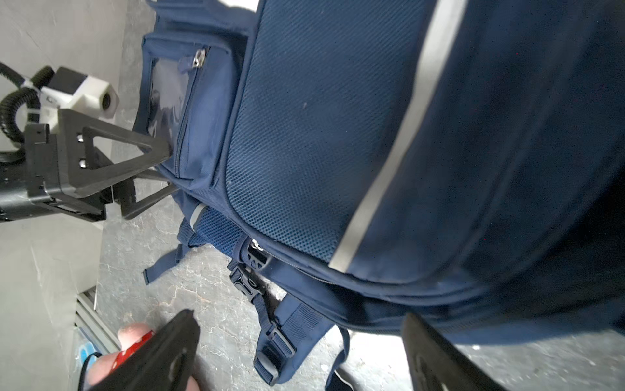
> to avoid bumping into the buckled strap @ (270, 341), should the gripper go left or right?
right
> For avoiding the bag @ (338, 135), which lateral direction is correct for the gripper?
left
> Assuming the buckled strap @ (270, 341) stays put, should the bag @ (338, 135) be carried down or up in the picture to reach it?
down
> If the gripper picked up the buckled strap @ (270, 341), would it bring it closer to the camera or farther from the camera to place it at the bag @ (338, 135)?
closer
